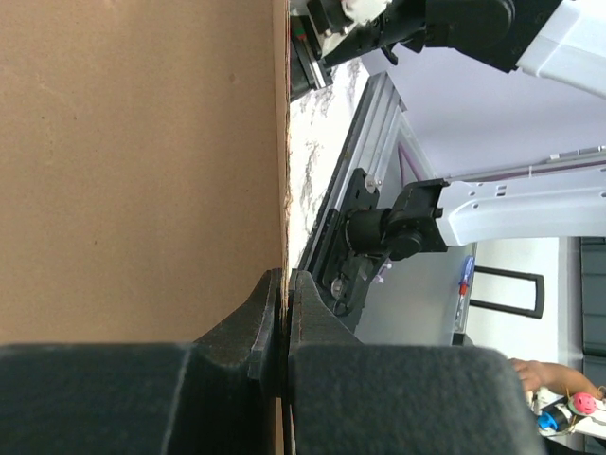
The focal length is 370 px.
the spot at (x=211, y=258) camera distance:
0.158 meters.
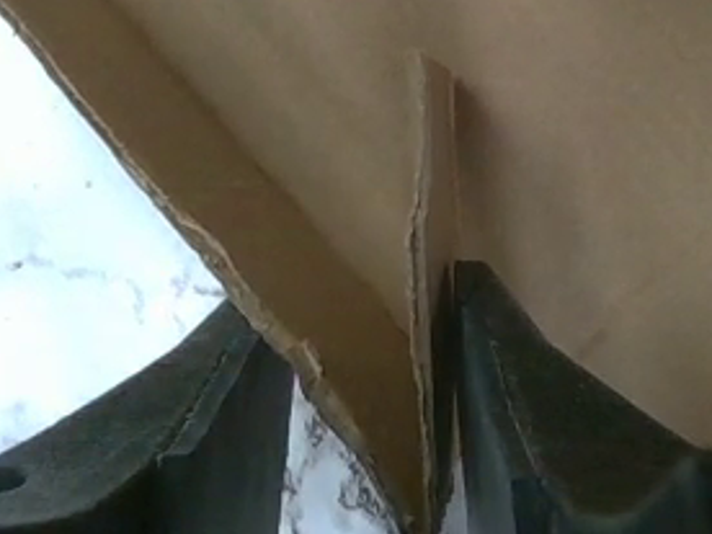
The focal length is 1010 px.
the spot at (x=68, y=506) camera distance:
0.068 meters.
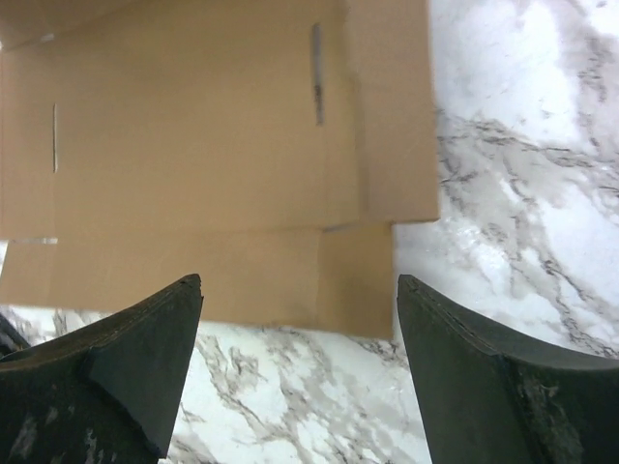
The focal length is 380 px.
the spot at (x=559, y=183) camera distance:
0.231 meters.
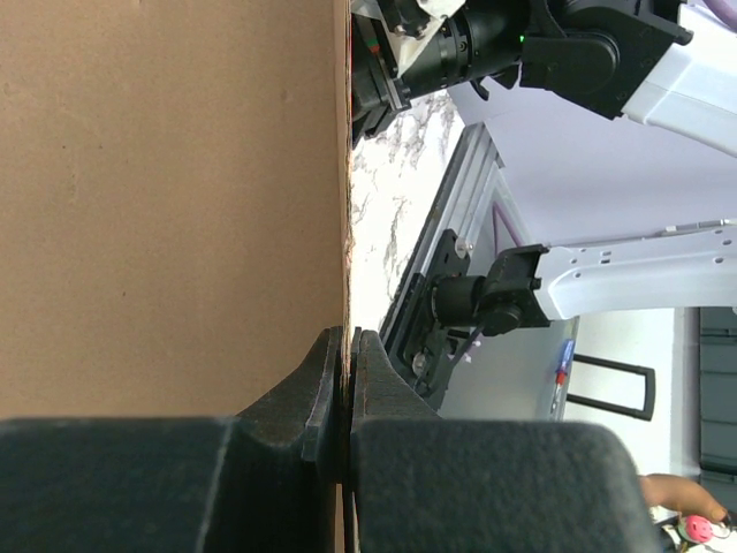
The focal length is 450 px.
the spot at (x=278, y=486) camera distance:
0.051 meters.
